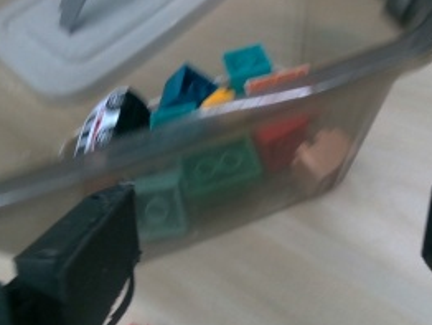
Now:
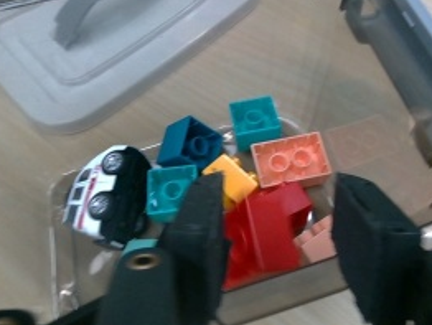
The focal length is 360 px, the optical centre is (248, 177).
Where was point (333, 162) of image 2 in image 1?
hidden
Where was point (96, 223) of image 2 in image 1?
hidden
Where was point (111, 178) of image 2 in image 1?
[115, 114]
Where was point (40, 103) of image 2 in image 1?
[48, 78]
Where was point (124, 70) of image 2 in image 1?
[123, 44]
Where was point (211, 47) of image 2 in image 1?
[203, 19]
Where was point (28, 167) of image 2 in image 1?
[39, 134]
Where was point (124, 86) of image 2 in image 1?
[124, 57]
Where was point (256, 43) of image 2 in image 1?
[244, 12]
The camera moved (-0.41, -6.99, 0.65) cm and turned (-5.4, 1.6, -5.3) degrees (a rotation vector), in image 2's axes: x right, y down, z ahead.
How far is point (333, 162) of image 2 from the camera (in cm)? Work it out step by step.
In image 1: hidden, so can't triangulate
Estimated depth ≈ 24.3 cm
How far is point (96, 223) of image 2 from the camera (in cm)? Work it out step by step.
In image 1: hidden, so can't triangulate
Estimated depth ≈ 20.7 cm
